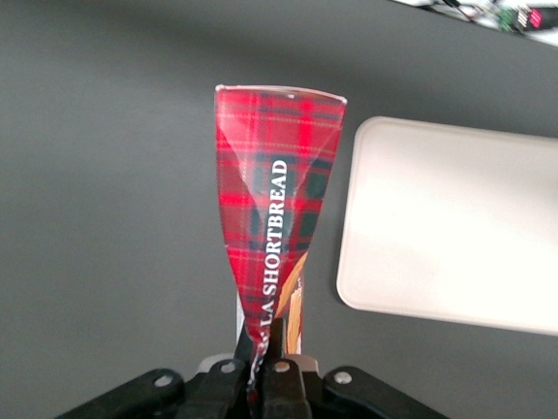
Which one is farther, camera-wise: the spot at [72, 300] or the tartan carton at [278, 194]? Answer: spot at [72, 300]
Estimate how far from the lens the spot at [85, 354] is. I need it in centimetres. Digits only. Answer: 54.6
Which lies at a shorter distance from the camera: the spot at [29, 388] or the spot at [277, 209]? Answer: spot at [277, 209]
is the spot at [26, 332] closer than 23 centimeters to the camera
(yes/no) Answer: no
How far back from the lens is the spot at [503, 99]? I need it in centimetres. Digits only. Answer: 51.1
Can you estimate how far the tartan carton at [278, 194] is from the spot at [277, 209]? I need it in centimetres. Digits only. Answer: 0.5
Tell me the distance from the viewpoint to the spot at [255, 70]. I need it in centimetres. Digits only. Answer: 52.3
